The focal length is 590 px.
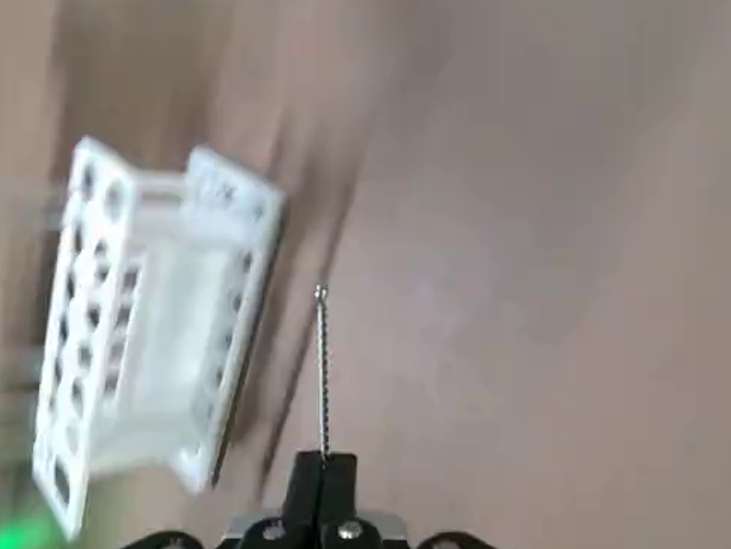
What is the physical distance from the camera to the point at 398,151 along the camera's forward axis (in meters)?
0.288

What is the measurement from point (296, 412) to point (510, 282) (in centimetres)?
16.1

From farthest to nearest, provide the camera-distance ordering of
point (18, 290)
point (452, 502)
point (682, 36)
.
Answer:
point (18, 290) > point (452, 502) > point (682, 36)

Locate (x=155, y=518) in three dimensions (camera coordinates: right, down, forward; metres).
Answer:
(-0.168, 0.195, 0.463)

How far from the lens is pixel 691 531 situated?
20.8 centimetres

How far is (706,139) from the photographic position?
20.0cm

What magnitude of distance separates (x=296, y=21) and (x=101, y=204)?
149mm

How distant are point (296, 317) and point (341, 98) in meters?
0.126

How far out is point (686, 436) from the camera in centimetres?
20.8

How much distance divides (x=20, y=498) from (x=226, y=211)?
21.44 inches

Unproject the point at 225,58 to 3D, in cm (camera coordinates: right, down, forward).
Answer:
(-9.2, -14.1, 37.9)

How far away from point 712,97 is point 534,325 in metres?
0.105

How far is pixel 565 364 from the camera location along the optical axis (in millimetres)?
236

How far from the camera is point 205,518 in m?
0.415

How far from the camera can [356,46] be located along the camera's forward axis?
0.304 m

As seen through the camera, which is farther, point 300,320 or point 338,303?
point 300,320

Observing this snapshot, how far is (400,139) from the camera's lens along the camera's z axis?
28.7 cm

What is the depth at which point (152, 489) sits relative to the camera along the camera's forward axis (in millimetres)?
463

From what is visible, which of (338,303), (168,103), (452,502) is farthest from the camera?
(168,103)

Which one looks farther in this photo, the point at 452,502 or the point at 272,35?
the point at 272,35

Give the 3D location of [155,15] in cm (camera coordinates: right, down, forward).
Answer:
(-15.7, -19.4, 43.4)

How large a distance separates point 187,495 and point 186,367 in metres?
0.129

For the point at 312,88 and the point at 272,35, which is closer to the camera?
the point at 312,88
